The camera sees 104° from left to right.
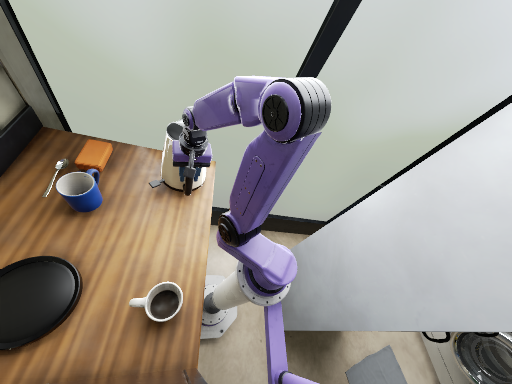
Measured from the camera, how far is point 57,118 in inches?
29.95

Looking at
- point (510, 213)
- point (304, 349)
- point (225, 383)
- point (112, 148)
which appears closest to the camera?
point (510, 213)

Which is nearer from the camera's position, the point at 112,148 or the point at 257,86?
the point at 257,86

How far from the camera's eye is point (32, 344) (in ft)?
1.371

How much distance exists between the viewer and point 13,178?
1.859 feet

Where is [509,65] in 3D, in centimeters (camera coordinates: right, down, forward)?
(89.4, -44.6, 70.7)

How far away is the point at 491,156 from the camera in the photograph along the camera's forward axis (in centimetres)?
49.4

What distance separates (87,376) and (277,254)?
47.4cm

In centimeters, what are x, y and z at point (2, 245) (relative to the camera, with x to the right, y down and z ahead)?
(-61.2, 12.9, 48.4)

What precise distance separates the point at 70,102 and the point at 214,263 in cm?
119.4

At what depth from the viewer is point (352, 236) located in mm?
861

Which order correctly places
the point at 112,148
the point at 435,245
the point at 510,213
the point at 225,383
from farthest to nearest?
the point at 225,383 → the point at 112,148 → the point at 435,245 → the point at 510,213

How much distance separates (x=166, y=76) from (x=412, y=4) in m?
0.764

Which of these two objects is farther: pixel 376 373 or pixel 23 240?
pixel 376 373

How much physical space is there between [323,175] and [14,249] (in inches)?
48.72

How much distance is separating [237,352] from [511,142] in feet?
5.015

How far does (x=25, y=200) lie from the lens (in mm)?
548

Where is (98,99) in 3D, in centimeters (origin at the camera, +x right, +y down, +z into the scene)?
(-58.5, -34.4, 74.5)

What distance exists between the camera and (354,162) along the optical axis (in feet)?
3.630

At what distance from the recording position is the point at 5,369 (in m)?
0.390

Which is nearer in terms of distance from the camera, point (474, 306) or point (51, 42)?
point (474, 306)

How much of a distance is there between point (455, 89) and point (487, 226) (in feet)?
1.969

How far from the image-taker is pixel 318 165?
1.114 meters
